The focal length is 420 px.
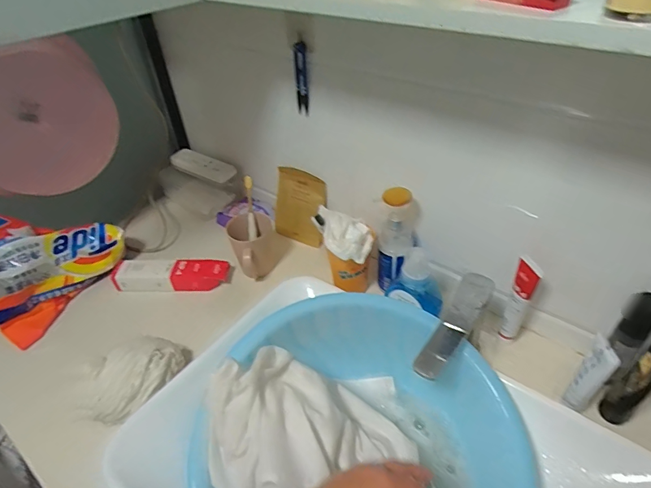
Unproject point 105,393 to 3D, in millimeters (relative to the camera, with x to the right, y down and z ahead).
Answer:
(-296, 202, 560)

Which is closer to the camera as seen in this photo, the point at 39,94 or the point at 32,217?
the point at 39,94

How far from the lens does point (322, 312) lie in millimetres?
562

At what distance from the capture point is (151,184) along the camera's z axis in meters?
0.98

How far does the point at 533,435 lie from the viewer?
54.3cm

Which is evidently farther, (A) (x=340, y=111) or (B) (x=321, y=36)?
(A) (x=340, y=111)

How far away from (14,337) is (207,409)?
0.51 metres

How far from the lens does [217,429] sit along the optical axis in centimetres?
44.4

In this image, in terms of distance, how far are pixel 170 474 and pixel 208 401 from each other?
0.21 m

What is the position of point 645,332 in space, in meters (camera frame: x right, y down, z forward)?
(0.395, 0.109, 0.514)

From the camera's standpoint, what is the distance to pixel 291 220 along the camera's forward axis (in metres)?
0.87

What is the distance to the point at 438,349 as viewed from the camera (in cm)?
52.4

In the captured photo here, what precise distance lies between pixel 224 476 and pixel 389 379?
10.93 inches

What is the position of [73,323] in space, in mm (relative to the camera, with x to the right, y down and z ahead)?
(-466, 147, 772)

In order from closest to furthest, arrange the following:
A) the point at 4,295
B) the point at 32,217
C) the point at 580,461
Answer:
the point at 580,461 < the point at 4,295 < the point at 32,217

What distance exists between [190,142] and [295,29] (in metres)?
0.45

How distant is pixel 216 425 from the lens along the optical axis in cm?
44.4

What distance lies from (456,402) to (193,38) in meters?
0.79

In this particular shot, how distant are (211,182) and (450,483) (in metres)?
0.76

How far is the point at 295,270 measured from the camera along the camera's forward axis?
816 mm

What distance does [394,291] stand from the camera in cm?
62.7

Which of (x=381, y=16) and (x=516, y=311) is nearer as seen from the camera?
(x=381, y=16)

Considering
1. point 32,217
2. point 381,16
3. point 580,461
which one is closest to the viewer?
point 381,16
